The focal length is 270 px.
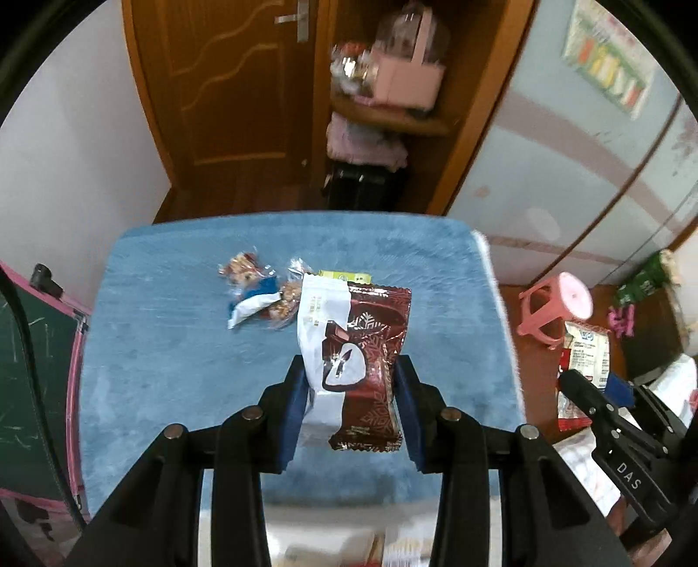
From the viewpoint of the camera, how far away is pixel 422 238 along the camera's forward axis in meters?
0.417

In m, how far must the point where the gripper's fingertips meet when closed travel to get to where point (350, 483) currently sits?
0.217

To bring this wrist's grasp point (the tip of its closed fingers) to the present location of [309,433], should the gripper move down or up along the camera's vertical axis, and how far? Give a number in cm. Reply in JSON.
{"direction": "down", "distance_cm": 2.3}

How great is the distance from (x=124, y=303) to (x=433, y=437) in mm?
453

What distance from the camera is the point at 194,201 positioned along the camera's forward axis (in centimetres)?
128.8

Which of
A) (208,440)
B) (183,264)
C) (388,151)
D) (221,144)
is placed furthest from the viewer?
(221,144)

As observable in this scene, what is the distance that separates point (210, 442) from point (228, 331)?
277 mm

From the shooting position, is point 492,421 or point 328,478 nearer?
point 328,478

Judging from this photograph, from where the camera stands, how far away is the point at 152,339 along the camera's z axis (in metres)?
0.302

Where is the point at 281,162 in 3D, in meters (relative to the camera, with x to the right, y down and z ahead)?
(-0.340, -0.697, 1.248)

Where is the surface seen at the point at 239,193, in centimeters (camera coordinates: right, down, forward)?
(-59.5, -56.8, 133.0)

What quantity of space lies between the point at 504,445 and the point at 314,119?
4.274ft

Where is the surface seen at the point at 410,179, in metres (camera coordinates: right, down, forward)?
(0.221, -0.405, 0.849)

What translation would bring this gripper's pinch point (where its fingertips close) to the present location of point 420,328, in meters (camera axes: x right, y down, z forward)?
(0.099, 0.008, 0.217)

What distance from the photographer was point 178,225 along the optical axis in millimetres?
391

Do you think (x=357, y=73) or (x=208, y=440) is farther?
(x=357, y=73)

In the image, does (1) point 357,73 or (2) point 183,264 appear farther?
(1) point 357,73

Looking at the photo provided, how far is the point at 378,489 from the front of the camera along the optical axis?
0.251 m

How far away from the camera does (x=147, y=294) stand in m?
0.330

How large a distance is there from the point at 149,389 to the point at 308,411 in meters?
0.310

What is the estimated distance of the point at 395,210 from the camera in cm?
104.3

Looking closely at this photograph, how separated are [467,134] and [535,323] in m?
0.931

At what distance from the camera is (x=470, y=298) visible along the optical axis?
376mm

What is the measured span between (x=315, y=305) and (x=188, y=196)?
1.613 m

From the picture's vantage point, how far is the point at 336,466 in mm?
261

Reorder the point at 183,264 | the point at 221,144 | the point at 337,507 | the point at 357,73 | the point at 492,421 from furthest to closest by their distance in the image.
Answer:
the point at 221,144
the point at 357,73
the point at 183,264
the point at 492,421
the point at 337,507

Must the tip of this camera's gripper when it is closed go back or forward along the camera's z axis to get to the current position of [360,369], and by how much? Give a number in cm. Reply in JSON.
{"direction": "back", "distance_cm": 2.3}
